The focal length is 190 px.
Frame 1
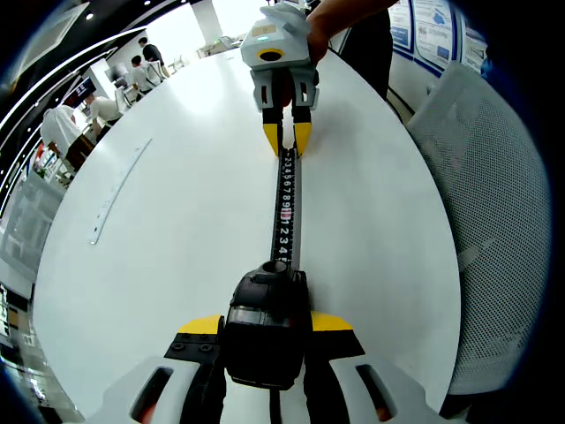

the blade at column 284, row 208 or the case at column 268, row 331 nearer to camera the case
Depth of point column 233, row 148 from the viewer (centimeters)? about 27.1cm
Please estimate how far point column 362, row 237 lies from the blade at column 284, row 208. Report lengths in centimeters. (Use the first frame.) about 8.6cm
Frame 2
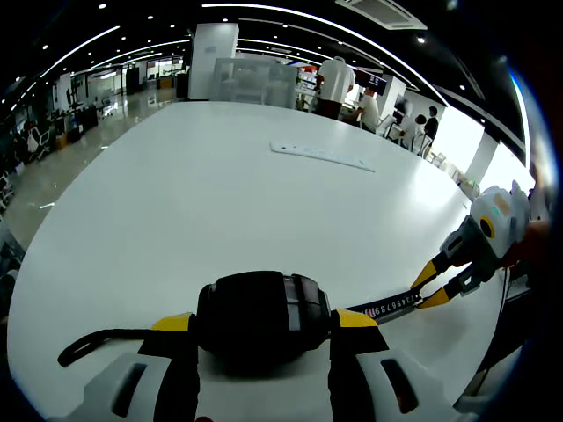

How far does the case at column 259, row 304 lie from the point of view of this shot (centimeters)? about 7.7cm
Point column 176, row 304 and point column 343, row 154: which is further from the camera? point column 343, row 154
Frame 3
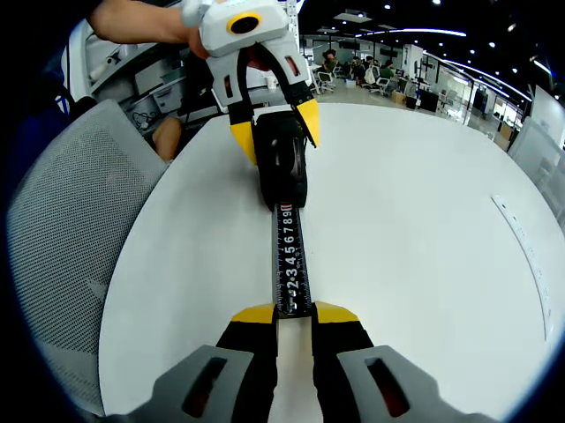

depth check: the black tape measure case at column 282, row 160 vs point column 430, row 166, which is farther point column 430, row 166
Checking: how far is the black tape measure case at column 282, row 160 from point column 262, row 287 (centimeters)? about 10.7cm
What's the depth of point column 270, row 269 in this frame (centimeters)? about 14.6cm
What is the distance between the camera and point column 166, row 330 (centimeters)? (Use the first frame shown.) about 15.9cm
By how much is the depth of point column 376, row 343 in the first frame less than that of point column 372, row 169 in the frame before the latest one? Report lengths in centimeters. 26.3cm
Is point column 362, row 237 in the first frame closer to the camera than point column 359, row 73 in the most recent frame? yes
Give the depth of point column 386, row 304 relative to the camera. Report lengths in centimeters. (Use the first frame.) about 13.5cm
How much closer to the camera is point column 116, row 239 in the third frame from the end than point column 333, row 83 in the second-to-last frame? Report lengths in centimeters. 141.9cm
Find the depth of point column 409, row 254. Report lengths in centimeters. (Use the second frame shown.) about 21.7cm
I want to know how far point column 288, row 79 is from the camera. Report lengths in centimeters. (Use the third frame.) about 14.6cm
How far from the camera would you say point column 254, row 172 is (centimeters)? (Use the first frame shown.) about 23.6cm
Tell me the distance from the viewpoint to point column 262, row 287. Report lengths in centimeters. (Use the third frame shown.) about 13.6cm
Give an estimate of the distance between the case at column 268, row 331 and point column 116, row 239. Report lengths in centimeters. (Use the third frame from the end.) about 32.1cm
